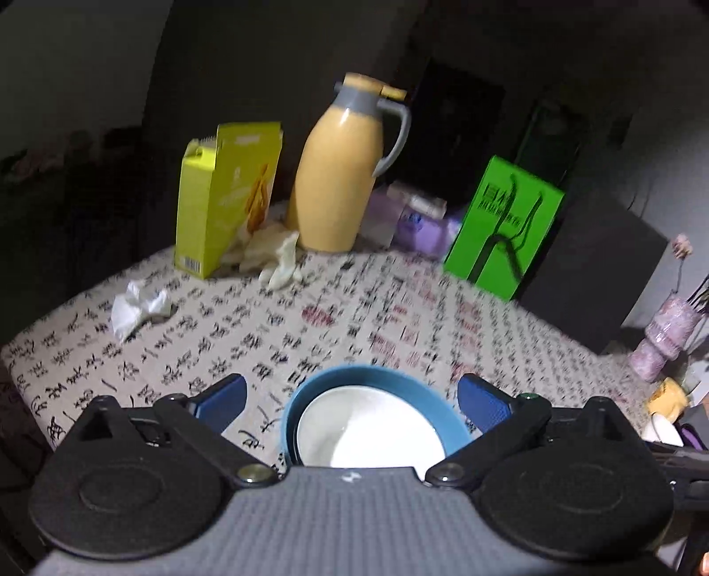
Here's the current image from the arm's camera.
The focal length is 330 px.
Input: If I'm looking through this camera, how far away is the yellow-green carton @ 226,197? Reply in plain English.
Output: Roughly 399 millimeters.
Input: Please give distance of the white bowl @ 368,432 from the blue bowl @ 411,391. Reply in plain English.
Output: roughly 55 millimeters
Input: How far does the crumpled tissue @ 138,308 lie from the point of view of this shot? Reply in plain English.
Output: The crumpled tissue @ 138,308 sits about 317 millimeters away.
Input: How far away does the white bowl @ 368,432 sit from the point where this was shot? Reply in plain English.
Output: Somewhere near 257 millimeters.
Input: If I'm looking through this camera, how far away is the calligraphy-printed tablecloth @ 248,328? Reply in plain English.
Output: 378 millimeters, roughly.
